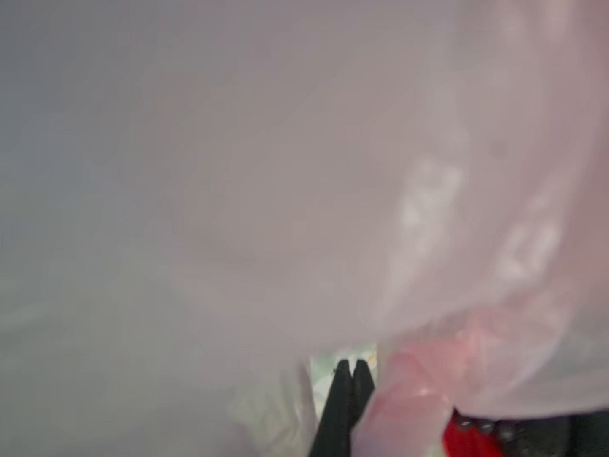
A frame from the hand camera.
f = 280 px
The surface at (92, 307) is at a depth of 11.4 in.
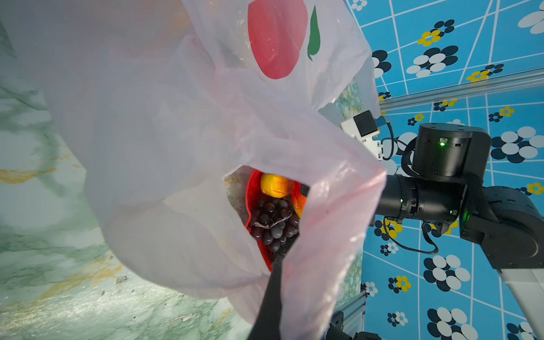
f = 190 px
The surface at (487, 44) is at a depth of 21.0 in.
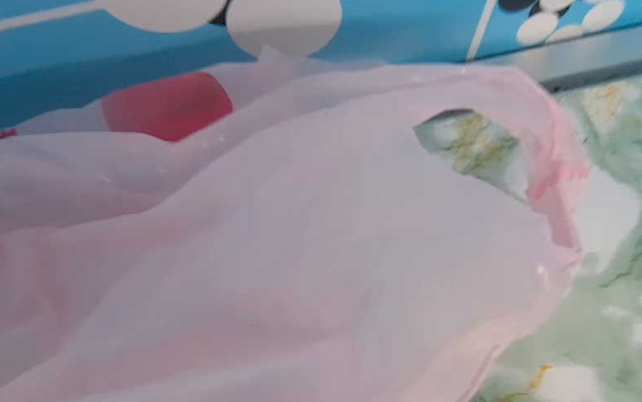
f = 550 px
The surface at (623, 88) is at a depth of 11.6 in.
